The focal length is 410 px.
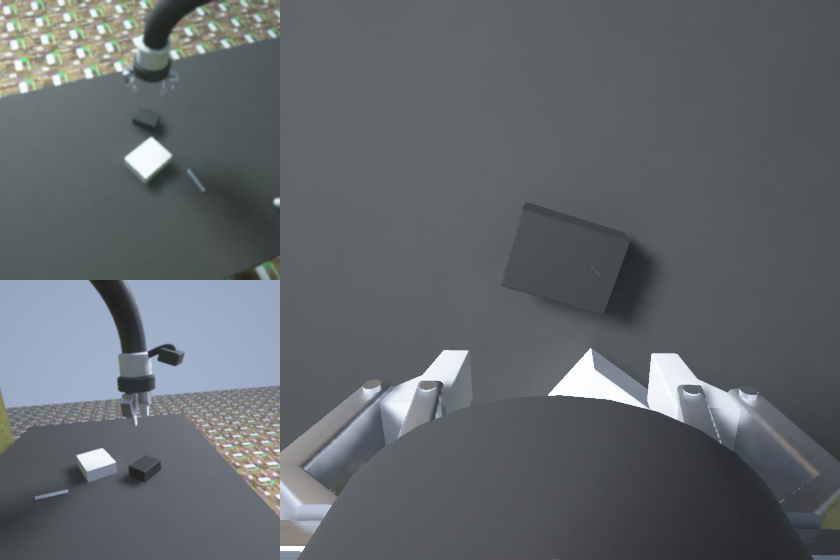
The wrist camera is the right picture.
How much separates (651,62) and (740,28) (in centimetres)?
5.0

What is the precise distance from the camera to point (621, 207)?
254 mm

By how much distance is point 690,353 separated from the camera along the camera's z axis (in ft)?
0.934

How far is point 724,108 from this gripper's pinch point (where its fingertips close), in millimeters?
190

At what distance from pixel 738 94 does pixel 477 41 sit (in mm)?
150

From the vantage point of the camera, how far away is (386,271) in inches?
10.50

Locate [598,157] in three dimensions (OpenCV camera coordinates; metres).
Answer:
(0.023, -0.073, 0.245)

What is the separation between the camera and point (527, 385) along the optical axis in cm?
29.3

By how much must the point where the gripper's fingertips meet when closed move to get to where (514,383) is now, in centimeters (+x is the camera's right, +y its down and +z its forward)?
(-3.2, 4.1, 15.5)

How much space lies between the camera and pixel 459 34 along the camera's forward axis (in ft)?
0.740

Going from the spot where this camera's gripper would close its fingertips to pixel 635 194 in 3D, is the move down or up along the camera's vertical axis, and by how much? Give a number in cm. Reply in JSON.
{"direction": "up", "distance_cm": 8.5}

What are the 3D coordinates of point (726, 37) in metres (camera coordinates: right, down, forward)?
(0.092, -0.133, 0.226)

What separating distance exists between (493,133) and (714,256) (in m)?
0.157

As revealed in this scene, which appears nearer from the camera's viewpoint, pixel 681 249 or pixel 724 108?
pixel 724 108

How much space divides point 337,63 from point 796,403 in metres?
0.369

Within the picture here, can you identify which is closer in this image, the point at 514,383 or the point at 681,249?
the point at 681,249

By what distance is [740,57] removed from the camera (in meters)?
0.229

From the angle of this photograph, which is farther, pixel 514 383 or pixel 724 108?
pixel 514 383

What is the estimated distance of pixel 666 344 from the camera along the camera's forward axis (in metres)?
0.283

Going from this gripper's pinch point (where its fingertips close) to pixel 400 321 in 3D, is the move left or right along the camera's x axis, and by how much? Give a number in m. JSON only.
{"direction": "left", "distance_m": 0.108}

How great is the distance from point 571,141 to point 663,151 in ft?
0.181

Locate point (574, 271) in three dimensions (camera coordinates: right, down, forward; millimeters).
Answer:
(8, -5, 237)

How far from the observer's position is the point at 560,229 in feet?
0.753

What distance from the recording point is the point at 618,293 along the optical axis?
271 mm

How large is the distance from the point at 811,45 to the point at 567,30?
135 millimetres
